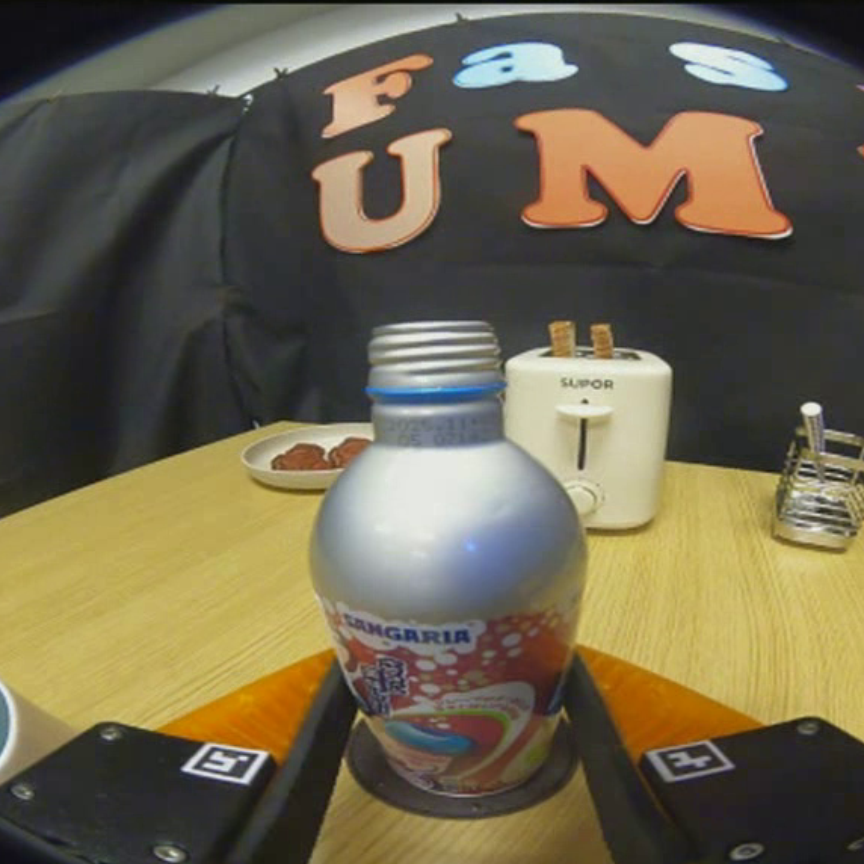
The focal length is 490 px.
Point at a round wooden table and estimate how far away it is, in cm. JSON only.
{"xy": [147, 588], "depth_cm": 33.2}
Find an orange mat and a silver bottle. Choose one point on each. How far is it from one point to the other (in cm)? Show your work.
Orange mat: at (683, 712), depth ≈ 9.8 cm
Silver bottle: at (449, 558), depth ≈ 9.2 cm
Gap in the image plane ≈ 7.4 cm
Depth gap = 9.8 - 9.2 = 0.6 cm
Total distance = √(gap in the image plane² + depth gap²) = √(7.4² + 0.6²) = 7.4 cm
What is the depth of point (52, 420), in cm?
60.2
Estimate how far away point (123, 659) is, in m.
0.25
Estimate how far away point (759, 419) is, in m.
0.60
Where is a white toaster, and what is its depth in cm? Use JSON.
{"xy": [592, 429], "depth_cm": 37.9}
